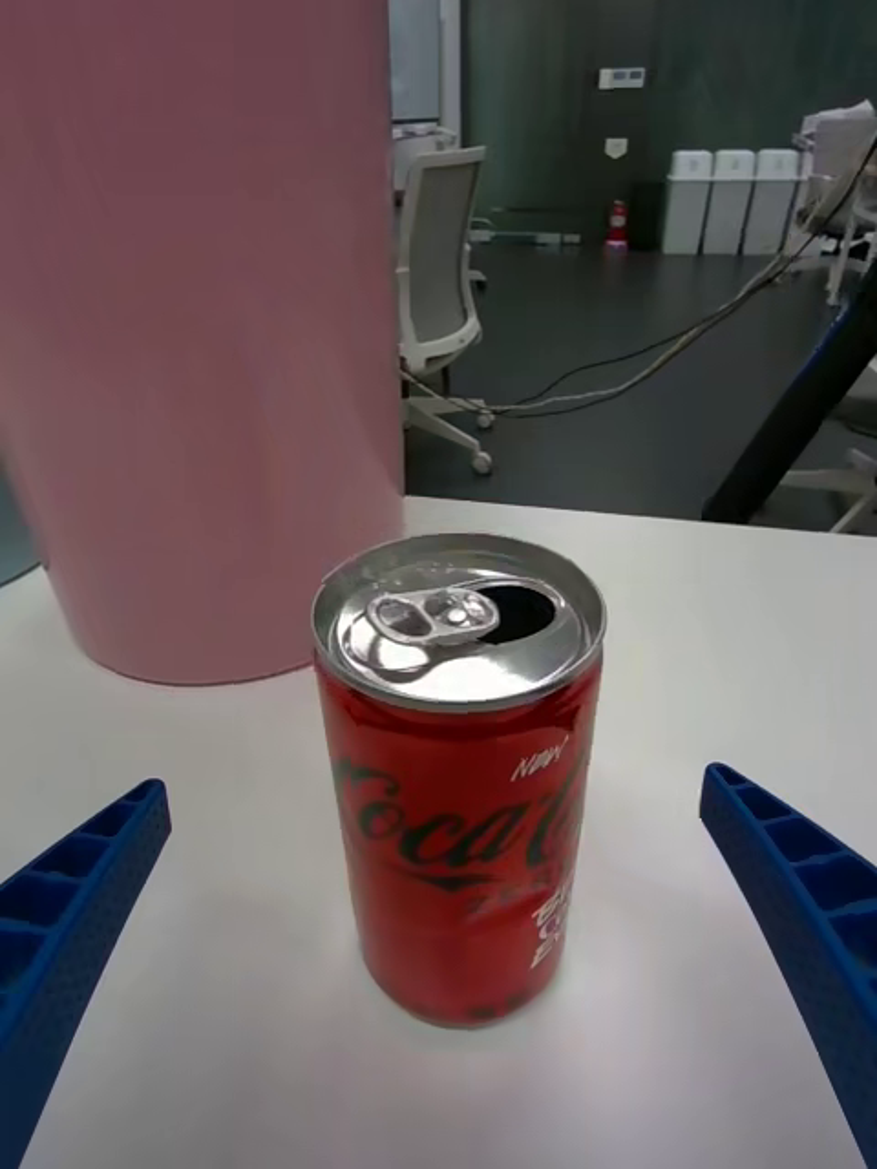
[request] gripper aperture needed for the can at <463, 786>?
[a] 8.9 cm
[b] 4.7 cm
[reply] [b] 4.7 cm
